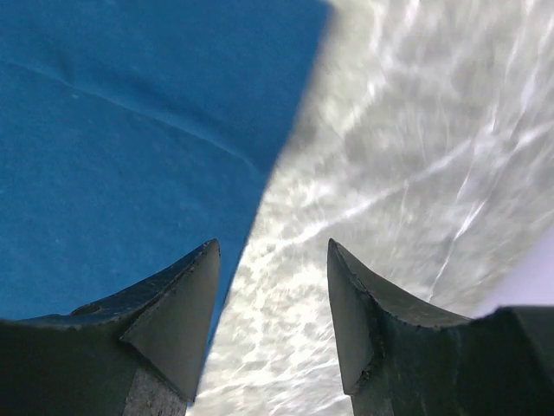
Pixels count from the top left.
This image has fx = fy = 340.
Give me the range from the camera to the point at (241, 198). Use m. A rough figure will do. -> 0.21 metres
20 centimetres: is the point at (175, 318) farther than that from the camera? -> no
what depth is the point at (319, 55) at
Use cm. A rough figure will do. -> 17 centimetres
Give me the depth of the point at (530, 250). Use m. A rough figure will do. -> 0.25 metres
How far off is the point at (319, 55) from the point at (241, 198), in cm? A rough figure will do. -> 9 centimetres
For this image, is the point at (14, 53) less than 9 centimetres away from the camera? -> no
